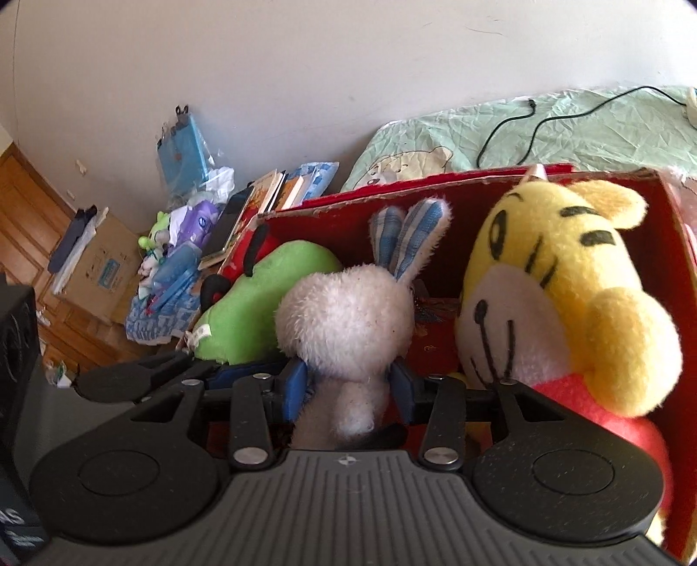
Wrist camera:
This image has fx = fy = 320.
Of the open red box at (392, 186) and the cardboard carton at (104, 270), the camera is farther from the cardboard carton.
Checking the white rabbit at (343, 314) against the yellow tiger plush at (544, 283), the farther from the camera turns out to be the white rabbit.
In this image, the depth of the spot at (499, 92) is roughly 0.44 meters.
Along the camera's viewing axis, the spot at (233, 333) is 0.19 meters out.
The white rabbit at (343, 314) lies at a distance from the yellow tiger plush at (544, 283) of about 0.08 meters.
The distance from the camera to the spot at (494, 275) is 0.12 meters.
